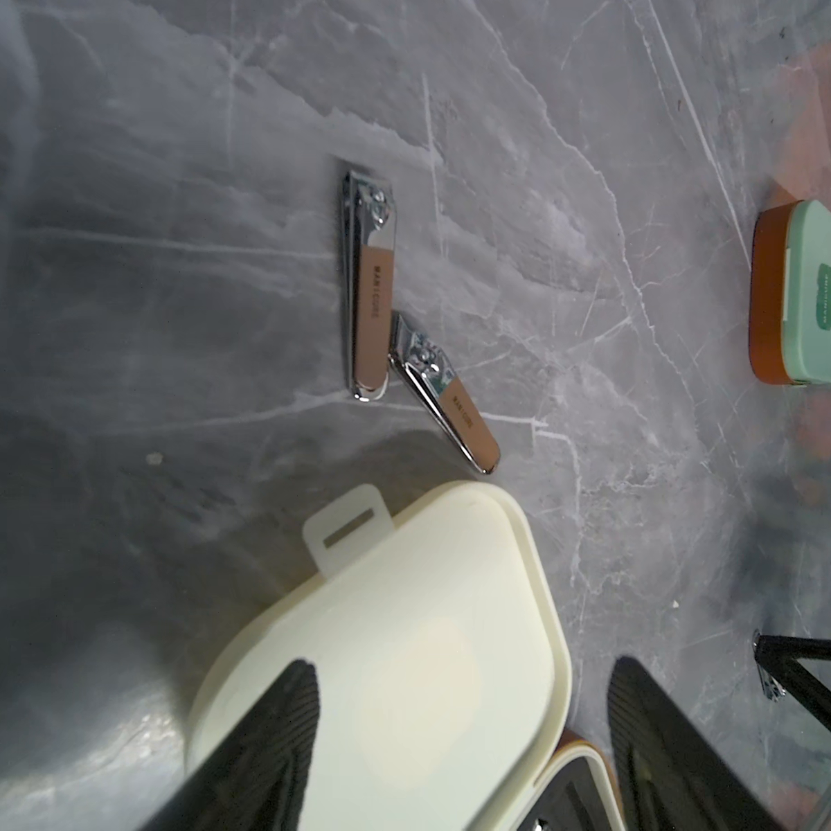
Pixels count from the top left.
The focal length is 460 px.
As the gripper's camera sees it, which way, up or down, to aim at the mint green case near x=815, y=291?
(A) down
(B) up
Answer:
B
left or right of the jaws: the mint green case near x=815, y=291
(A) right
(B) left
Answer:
A
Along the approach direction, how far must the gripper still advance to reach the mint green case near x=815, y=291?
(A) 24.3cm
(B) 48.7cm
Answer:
A
